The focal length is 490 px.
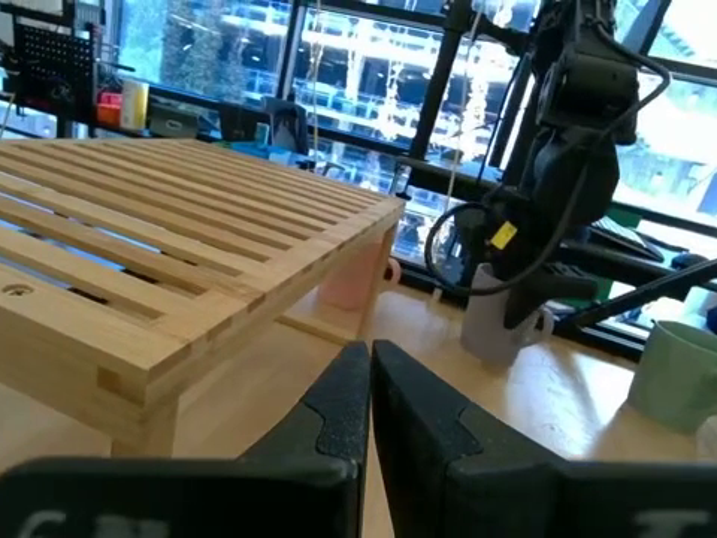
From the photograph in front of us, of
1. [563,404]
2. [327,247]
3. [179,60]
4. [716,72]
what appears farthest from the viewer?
[179,60]

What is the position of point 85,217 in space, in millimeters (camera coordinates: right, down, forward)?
(-125, -24, 211)

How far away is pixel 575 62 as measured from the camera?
1.551ft

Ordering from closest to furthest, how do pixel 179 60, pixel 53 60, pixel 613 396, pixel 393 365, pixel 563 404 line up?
pixel 393 365, pixel 563 404, pixel 613 396, pixel 53 60, pixel 179 60

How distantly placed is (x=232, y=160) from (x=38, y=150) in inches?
6.99

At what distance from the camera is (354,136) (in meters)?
3.257

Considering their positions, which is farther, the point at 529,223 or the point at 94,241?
the point at 529,223

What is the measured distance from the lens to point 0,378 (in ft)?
0.437

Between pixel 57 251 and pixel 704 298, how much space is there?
2.865 ft

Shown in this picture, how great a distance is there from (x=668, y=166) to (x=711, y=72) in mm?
542

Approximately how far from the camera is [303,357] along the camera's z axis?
489 millimetres

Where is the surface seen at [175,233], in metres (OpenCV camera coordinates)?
(-0.085, -0.016, 0.219)

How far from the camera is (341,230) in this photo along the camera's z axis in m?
0.305

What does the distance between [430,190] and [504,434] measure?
124.0cm

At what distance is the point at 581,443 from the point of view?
47.9 centimetres

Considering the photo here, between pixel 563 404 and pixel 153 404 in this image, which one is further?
pixel 563 404

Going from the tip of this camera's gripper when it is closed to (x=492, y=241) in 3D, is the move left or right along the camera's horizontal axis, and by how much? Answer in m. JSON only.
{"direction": "right", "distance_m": 0.131}

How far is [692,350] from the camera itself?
1.780 feet

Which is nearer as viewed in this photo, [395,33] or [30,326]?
[30,326]

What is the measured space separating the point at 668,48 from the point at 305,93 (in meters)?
2.155

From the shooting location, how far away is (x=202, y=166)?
0.388 meters

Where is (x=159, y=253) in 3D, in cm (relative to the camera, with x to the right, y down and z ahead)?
(-8.3, -0.7, 19.4)

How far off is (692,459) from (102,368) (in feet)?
1.910

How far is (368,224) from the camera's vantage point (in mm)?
340

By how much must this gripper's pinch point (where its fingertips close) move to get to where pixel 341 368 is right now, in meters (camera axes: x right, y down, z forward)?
(-0.005, -0.002, -0.021)

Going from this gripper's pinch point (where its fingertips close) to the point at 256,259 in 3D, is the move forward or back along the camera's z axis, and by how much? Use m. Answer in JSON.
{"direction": "forward", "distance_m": 0.112}

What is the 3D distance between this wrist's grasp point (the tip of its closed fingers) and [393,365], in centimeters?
2.0
